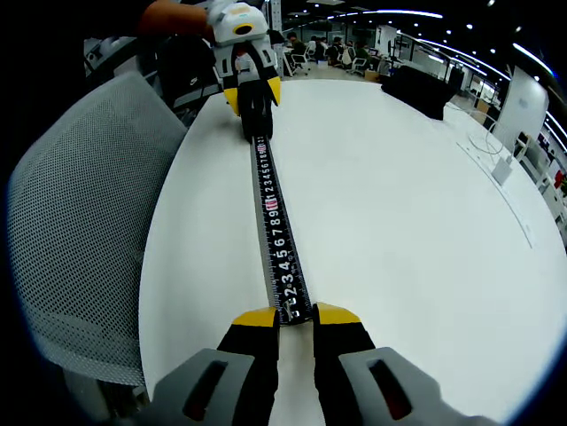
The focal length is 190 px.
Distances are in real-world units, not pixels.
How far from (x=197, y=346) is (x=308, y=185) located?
187 millimetres

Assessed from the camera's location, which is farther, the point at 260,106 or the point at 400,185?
the point at 260,106

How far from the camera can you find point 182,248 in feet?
0.519

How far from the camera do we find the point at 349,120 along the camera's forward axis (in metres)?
0.300

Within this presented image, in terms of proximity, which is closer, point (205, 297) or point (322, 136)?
point (205, 297)

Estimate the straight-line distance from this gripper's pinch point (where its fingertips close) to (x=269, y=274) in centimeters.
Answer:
2.9

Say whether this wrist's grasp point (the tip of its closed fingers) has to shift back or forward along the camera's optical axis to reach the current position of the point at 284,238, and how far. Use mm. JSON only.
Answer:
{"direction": "forward", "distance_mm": 24}

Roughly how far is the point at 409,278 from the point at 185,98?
1232mm

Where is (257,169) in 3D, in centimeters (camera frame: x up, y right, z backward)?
(5.3, -3.7, -20.3)

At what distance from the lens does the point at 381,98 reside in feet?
1.335

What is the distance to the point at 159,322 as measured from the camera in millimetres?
115

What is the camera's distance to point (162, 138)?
0.861 feet

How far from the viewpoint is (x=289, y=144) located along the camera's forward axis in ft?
0.822

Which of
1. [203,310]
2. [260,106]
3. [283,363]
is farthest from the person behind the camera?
[260,106]

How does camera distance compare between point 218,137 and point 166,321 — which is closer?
point 166,321

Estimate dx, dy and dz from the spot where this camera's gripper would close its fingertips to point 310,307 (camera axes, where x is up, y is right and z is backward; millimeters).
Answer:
(2, 9, 9)

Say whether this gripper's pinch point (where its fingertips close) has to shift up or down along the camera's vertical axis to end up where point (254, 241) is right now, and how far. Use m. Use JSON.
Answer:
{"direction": "up", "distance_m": 0.041}

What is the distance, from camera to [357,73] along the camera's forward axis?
3.795m

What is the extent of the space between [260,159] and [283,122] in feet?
0.412

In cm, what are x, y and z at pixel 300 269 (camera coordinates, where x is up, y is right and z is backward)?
(-3.7, 0.7, -13.4)

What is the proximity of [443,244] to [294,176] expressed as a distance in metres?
0.182

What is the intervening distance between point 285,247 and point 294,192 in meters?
0.071

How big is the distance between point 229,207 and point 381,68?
5478mm

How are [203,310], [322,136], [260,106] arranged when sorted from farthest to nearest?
[322,136]
[260,106]
[203,310]

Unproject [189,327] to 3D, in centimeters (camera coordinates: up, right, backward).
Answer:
(-8.7, -8.1, -11.6)

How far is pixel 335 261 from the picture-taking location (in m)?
0.147

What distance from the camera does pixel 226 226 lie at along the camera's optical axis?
172mm
